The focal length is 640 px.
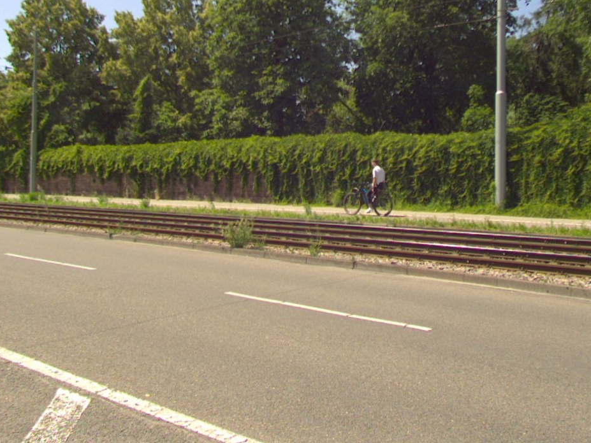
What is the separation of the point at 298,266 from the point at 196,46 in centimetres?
3592

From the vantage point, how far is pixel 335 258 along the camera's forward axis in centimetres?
1153

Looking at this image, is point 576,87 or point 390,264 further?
point 576,87

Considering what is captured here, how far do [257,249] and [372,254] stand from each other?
2.22 meters

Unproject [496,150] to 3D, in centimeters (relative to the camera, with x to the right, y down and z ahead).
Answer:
(681, -234, 2149)

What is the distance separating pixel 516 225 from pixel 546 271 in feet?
22.2

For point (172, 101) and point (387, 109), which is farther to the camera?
point (172, 101)

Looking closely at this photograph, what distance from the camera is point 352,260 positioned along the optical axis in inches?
435

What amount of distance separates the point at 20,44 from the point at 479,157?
3700 cm

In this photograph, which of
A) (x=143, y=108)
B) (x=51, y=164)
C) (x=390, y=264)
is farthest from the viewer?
(x=51, y=164)

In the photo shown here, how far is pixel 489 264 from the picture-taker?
10.8 m

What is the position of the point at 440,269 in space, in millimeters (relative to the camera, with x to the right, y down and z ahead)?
(2260, 721, 10052)

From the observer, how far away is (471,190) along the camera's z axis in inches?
871

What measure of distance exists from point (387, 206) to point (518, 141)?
16.0 feet

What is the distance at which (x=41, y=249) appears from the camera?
13.1m

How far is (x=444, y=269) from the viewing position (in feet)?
32.7

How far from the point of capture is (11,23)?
4608 centimetres

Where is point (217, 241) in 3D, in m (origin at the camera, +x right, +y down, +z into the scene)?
(-1.82, 0.44, 15.04)

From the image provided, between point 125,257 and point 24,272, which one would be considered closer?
point 24,272

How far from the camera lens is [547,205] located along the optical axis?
66.3 feet

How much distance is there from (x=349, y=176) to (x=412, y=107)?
9.14 metres

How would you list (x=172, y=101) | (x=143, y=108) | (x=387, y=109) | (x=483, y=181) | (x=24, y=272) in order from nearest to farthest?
1. (x=24, y=272)
2. (x=483, y=181)
3. (x=387, y=109)
4. (x=143, y=108)
5. (x=172, y=101)

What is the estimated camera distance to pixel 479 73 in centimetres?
3538
